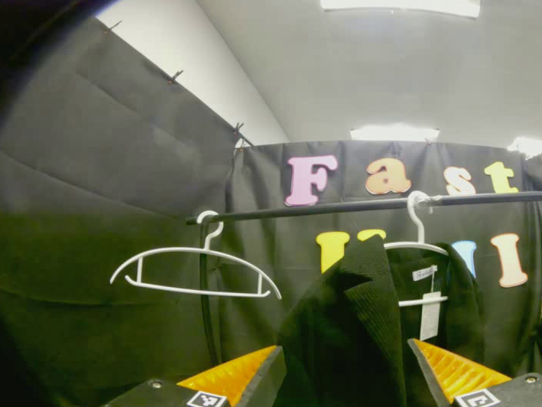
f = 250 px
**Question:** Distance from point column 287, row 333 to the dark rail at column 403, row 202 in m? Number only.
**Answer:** 0.31

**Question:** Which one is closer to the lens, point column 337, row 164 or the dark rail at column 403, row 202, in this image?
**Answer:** dark rail at column 403, row 202

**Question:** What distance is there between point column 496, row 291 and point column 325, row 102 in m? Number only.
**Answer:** 2.79

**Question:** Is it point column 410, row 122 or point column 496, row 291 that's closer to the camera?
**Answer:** point column 496, row 291

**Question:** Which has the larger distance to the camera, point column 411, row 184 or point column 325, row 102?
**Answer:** point column 325, row 102

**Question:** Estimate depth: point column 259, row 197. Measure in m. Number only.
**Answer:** 1.40

